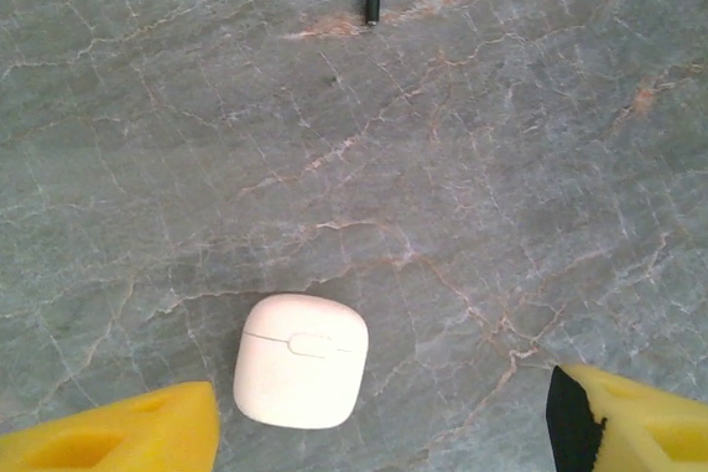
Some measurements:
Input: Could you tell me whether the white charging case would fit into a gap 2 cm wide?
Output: no
